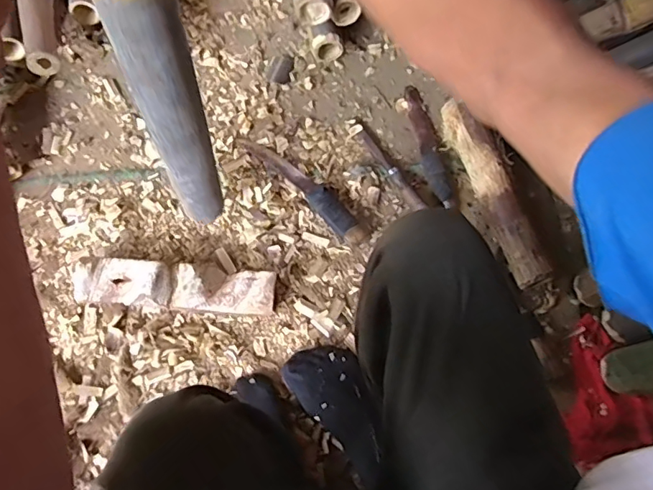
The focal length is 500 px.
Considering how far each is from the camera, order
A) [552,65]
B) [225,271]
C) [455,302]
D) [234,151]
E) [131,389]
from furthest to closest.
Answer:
[234,151] → [225,271] → [131,389] → [455,302] → [552,65]

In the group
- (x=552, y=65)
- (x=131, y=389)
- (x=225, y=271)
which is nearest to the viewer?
(x=552, y=65)

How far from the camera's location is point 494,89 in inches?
11.86

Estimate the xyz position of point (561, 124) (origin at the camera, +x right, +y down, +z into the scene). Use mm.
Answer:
(124, -64, 270)

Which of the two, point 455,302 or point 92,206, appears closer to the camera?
point 455,302

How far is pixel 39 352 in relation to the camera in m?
0.249

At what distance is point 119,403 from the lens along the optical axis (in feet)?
2.324

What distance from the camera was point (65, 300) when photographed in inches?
29.79

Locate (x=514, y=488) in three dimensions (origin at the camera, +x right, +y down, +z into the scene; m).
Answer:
(0.154, 0.200, 0.416)

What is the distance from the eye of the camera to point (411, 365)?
15.67 inches

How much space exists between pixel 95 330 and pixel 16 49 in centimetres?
49.5

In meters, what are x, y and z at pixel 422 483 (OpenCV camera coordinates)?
(0.080, 0.201, 0.424)

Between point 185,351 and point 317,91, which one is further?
point 317,91

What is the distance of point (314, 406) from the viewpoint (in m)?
0.700

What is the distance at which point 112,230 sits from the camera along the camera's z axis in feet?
2.652

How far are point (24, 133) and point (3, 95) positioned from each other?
0.100 metres

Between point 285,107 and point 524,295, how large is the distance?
0.532m

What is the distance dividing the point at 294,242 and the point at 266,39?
43.7 cm

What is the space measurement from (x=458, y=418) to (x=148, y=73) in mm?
409

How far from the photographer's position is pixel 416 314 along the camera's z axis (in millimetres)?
384

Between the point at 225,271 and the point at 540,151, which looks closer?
the point at 540,151

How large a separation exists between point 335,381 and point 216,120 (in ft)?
1.688

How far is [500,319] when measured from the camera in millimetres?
381
